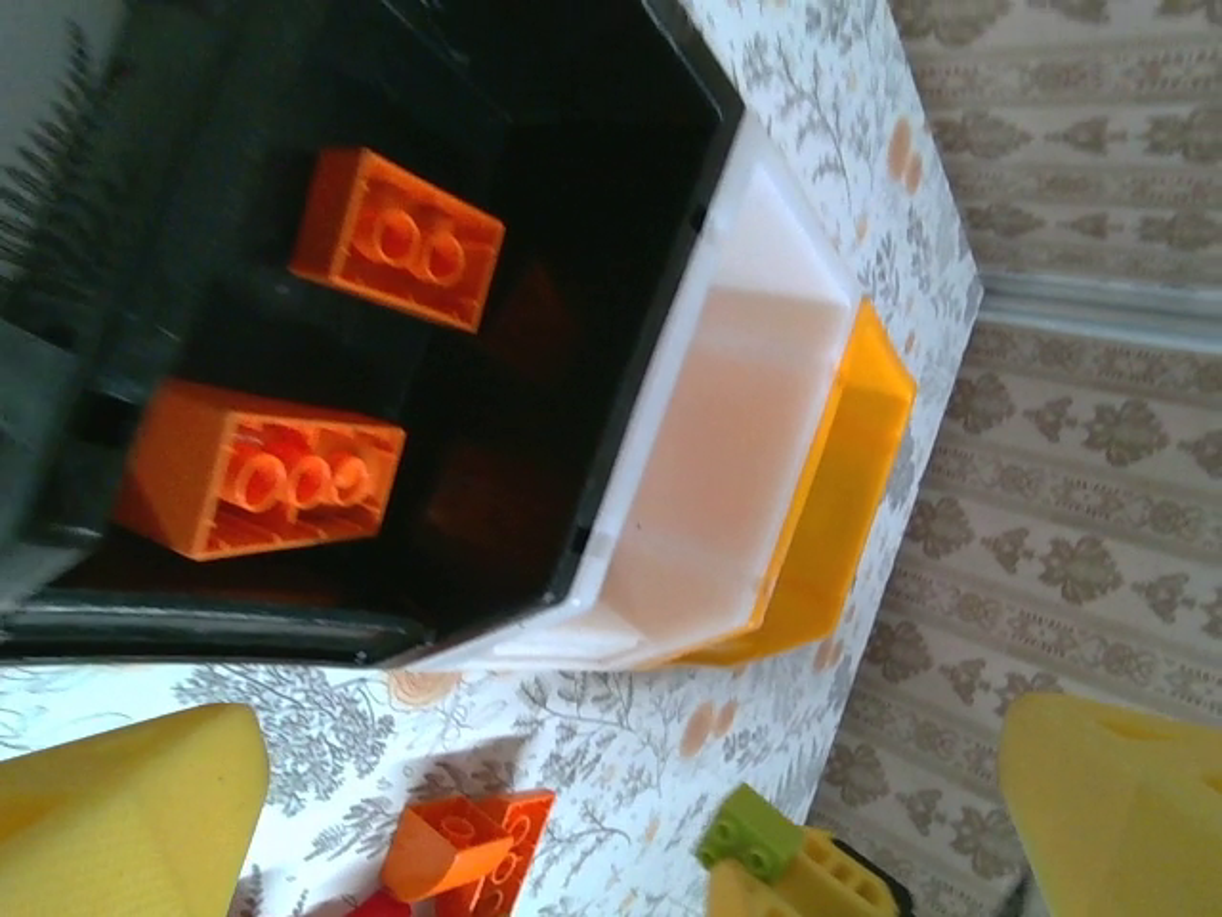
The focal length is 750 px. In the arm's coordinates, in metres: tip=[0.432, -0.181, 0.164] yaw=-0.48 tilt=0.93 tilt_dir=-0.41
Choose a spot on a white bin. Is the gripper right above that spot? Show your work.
White bin: at (736, 440)
Spot straight below the gripper: (220, 513)
Offset right in the image ≈ 0.189 m
Offset up in the image ≈ -0.042 m, ignoring height (the point only appears above the landing spot because of the viewpoint)
Image right, in the arm's axes = (cos(yaw), sin(yaw)) = (cos(-0.48), sin(-0.48)) = (0.887, -0.462)
Image up, in the arm's axes = (-sin(yaw), cos(yaw)) = (0.462, 0.887)
Move = offset right * image right + offset up * image up = 0.189 * (0.887, -0.462) + (-0.042) * (0.462, 0.887) = (0.148, -0.125) m
New position = tip + move = (0.432, -0.181) + (0.148, -0.125) = (0.580, -0.306) m
Distance to move = sqrt(0.148^2 + (-0.125)^2) = 0.194 m
Lined up (within 0.02 m)? 0.194 >= 0.02, so no
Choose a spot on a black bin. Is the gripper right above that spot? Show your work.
Black bin: at (535, 287)
Spot straight below the gripper: (220, 513)
Offset right in the image ≈ 0.092 m
Offset up in the image ≈ 0.032 m
Image right, in the arm's axes = (cos(yaw), sin(yaw)) = (cos(-0.48), sin(-0.48)) = (0.887, -0.462)
Image up, in the arm's axes = (-sin(yaw), cos(yaw)) = (0.462, 0.887)
Move = offset right * image right + offset up * image up = 0.092 * (0.887, -0.462) + 0.032 * (0.462, 0.887) = (0.096, -0.014) m
New position = tip + move = (0.432, -0.181) + (0.096, -0.014) = (0.528, -0.195) m
Distance to move = sqrt(0.096^2 + (-0.014)^2) = 0.097 m
Lined up (within 0.02 m)? 0.097 >= 0.02, so no
